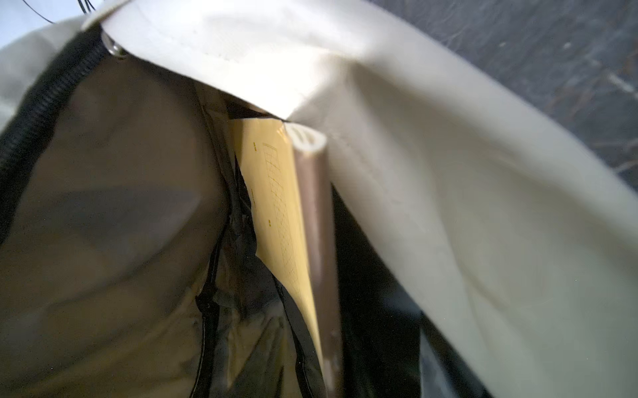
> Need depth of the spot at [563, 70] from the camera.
2.9 in
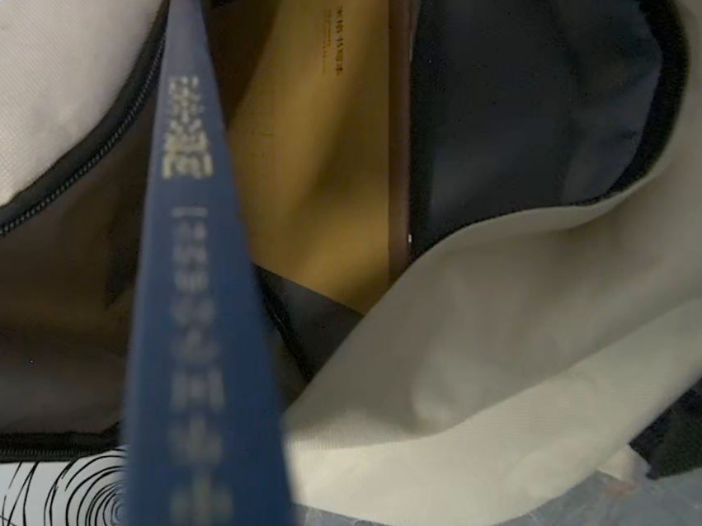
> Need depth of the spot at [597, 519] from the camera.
10.4 in
